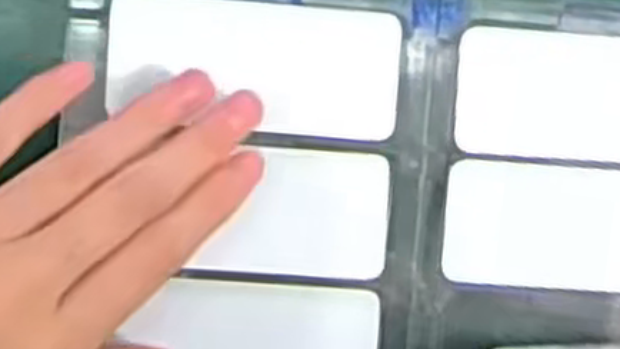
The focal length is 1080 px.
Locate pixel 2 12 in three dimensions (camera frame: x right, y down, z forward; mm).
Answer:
(-93, -49, 327)

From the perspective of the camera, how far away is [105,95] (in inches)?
12.06

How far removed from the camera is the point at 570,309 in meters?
0.326

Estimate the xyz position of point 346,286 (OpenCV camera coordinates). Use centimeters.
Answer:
(1.1, 3.3, 31.3)

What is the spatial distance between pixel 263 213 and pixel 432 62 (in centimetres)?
6.5

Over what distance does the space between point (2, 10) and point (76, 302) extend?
110mm

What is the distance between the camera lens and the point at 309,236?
31.0 cm

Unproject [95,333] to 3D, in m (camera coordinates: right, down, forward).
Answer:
(-0.053, 0.039, 0.266)

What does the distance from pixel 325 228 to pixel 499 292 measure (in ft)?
0.186

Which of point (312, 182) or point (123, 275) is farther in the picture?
point (312, 182)

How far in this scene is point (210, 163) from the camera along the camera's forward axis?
0.289m

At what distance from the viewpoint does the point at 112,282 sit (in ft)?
0.876

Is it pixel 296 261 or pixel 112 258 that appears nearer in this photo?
pixel 112 258

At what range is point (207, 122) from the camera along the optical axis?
0.292 m

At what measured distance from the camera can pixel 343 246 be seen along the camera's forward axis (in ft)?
1.024

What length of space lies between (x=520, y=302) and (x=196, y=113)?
0.113 metres

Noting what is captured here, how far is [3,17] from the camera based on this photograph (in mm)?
327

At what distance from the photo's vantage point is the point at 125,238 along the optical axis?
0.888ft

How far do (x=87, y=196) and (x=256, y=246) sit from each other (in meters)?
0.056

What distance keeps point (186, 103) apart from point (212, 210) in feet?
0.100

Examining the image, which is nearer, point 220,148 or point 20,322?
point 20,322
